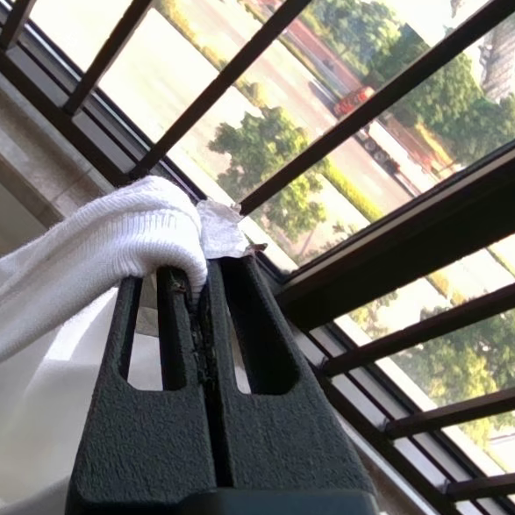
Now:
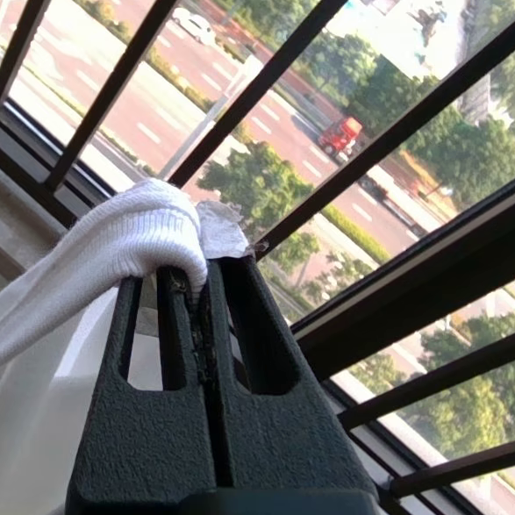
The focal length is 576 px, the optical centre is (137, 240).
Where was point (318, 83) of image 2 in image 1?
[338, 50]
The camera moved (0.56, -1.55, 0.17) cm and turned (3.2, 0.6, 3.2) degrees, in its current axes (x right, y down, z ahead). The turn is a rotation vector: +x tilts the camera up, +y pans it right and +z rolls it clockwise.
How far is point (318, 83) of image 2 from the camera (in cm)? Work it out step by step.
Match in image 1: (338, 50)
Lens distortion: small
Without the rotation = (338, 50) rotated by (-3.2, -0.6, -3.2) degrees = (318, 75)
Shift in y = 75 - 83 = -8 px, too small to triangulate
Estimated depth ~ 58.9 cm
